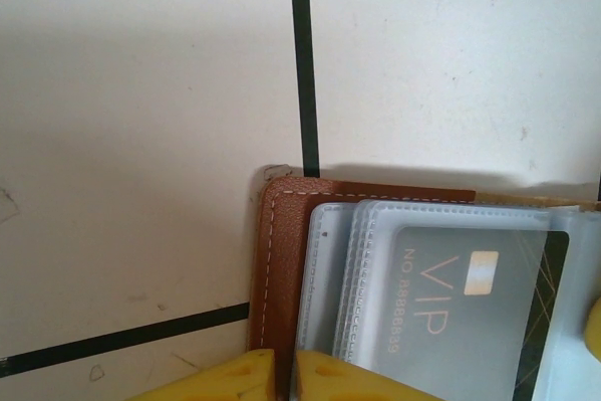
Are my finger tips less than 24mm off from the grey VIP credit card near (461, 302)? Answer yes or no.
No
